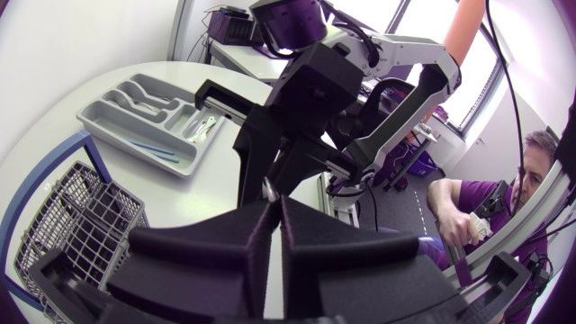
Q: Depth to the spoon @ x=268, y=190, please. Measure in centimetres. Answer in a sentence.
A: The z-distance from the camera to the spoon @ x=268, y=190 is 10.7 cm.
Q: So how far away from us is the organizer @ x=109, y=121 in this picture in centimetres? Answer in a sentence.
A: From the viewpoint of this photo, the organizer @ x=109, y=121 is 39.6 cm away.
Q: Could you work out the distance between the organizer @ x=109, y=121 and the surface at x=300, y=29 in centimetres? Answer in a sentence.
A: From the organizer @ x=109, y=121 to the surface at x=300, y=29 it is 52.2 cm.
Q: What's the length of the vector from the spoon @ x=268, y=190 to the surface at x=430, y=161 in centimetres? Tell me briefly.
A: Straight-line distance, the spoon @ x=268, y=190 to the surface at x=430, y=161: 321.8 cm.
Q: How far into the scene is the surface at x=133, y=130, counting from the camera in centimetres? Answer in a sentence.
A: The camera is separated from the surface at x=133, y=130 by 40.7 cm.
